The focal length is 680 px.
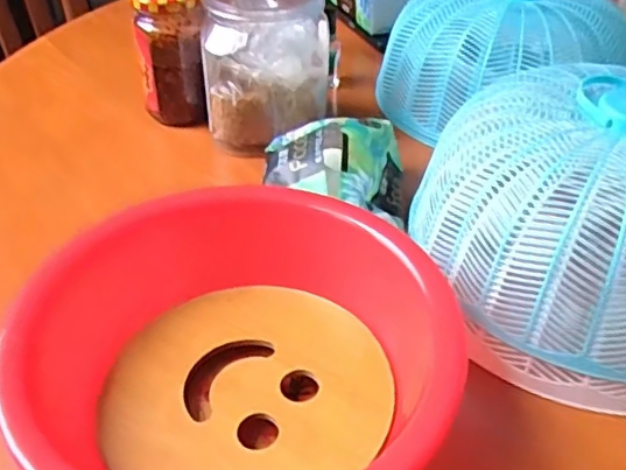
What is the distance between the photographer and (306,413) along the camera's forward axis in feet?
1.223

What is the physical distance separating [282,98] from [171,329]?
0.783 feet

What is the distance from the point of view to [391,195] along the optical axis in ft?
1.712

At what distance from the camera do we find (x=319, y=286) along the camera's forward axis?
1.536 ft

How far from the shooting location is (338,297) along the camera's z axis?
18.46 inches

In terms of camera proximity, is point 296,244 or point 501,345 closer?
point 501,345

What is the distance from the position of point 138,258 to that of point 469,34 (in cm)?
34.5

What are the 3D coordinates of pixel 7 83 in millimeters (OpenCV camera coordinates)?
(-319, -158, 702)

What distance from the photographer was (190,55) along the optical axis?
0.603 meters

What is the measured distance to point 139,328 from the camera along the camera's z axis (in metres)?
0.420

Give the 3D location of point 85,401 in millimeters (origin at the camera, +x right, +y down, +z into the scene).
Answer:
(-125, 91, 374)

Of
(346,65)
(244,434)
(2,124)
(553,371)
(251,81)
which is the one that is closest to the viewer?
(244,434)

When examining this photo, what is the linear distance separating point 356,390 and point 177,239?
0.146 metres

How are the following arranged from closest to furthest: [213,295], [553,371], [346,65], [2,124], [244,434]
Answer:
1. [244,434]
2. [553,371]
3. [213,295]
4. [2,124]
5. [346,65]

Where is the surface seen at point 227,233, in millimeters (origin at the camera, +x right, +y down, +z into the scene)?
(-56, -1, 446)

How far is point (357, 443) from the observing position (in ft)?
1.171

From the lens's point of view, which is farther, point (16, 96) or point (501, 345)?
point (16, 96)

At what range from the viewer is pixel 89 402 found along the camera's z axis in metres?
0.375

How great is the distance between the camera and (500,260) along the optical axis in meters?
0.396

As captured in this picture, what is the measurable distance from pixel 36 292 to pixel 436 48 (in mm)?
397

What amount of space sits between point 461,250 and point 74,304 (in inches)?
9.07

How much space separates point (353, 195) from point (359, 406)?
0.152 meters

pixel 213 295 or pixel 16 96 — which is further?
pixel 16 96
